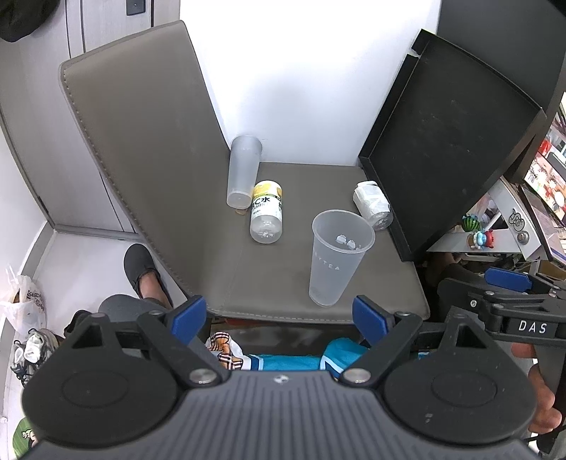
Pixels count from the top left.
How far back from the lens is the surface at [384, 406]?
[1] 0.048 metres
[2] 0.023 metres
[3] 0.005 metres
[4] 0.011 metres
1
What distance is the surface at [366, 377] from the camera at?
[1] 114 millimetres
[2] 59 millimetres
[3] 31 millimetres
2
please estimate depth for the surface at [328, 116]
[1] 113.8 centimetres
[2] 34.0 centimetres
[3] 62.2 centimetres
3
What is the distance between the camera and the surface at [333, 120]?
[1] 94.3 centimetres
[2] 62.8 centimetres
2
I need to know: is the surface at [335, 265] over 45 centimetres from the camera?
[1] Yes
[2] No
2
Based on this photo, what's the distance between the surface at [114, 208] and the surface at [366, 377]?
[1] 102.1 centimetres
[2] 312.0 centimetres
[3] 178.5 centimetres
1
